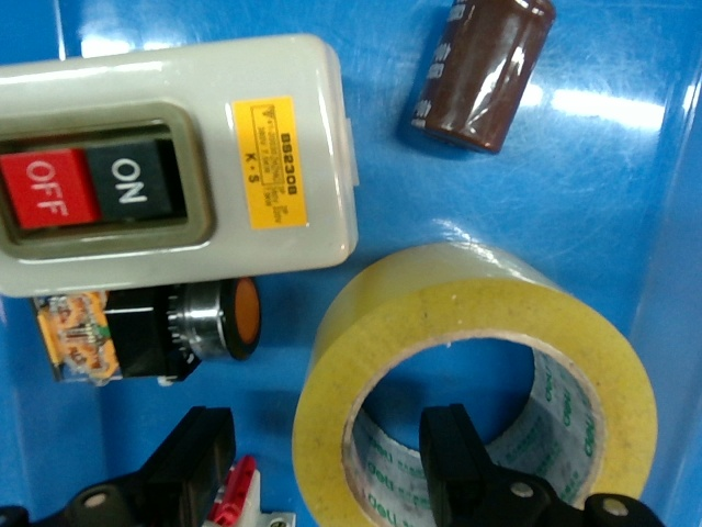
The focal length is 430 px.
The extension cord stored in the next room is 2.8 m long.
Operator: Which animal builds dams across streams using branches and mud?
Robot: The beaver
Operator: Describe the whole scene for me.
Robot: Several items lie in a shiny blue plastic bin, including a grey switch box with red and black buttons, a roll of yellowish tape, a brown cylinder and a part with an orange round end. Two black gripper fingers reach in from the bottom edge, and a small red and white item is partly visible near them.
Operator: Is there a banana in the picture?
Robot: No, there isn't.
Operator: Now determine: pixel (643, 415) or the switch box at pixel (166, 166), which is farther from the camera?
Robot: Pixel (643, 415).
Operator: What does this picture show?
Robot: It shows a robot-style gripper over a blue bin holding electrical parts and a roll of tape.
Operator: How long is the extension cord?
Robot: 2.8 m
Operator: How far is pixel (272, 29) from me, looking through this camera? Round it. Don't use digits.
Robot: Fourteen centimetres.
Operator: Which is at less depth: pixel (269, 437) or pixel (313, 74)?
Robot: Pixel (313, 74).
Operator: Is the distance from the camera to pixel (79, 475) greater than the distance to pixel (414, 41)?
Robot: Yes.
